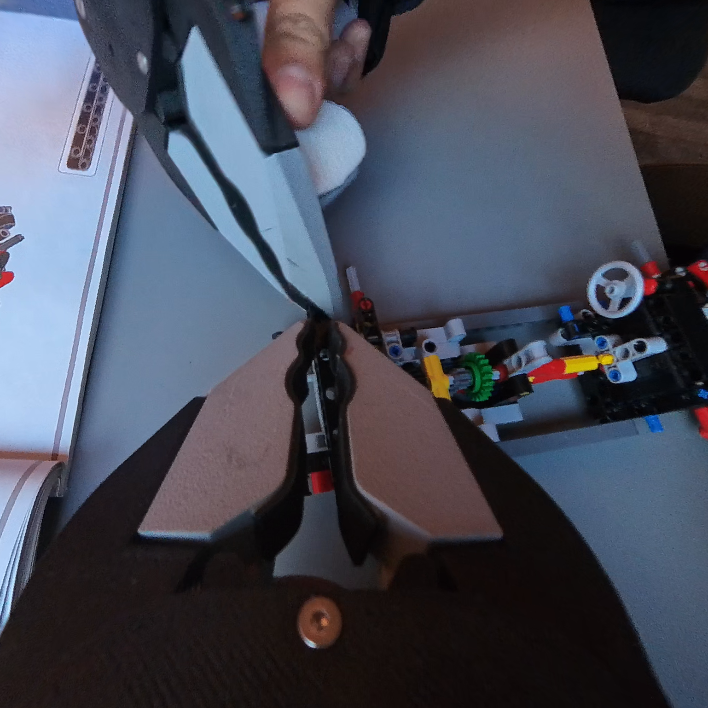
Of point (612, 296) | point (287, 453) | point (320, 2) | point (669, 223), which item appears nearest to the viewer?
point (287, 453)

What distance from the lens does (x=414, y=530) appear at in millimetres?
65

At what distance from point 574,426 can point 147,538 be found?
0.664 feet

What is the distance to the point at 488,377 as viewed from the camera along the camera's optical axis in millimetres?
162

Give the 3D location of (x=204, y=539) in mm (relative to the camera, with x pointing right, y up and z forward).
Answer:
(-26, -32, 61)

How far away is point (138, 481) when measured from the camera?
0.069m

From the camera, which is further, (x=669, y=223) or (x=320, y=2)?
(x=669, y=223)

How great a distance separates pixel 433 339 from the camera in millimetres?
179

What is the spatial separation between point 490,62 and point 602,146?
10.1cm

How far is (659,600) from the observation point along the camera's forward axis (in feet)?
0.582

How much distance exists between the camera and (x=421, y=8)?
0.964 feet

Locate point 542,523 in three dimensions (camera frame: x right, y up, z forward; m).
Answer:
(0.033, -0.031, 0.069)

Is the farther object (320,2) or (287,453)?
(320,2)

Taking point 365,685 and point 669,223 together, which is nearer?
point 365,685

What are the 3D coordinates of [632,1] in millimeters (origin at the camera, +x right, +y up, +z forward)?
(571, 728, 844)

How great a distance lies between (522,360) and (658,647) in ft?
0.462

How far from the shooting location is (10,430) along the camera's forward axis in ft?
0.449

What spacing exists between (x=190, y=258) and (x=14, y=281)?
77mm

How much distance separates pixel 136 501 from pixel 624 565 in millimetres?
212

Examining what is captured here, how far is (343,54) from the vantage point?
155mm

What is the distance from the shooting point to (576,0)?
0.341 meters

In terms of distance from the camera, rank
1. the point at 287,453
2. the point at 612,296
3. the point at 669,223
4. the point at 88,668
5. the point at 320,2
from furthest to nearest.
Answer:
the point at 669,223 > the point at 612,296 > the point at 320,2 > the point at 287,453 > the point at 88,668

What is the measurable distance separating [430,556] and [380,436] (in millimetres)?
27
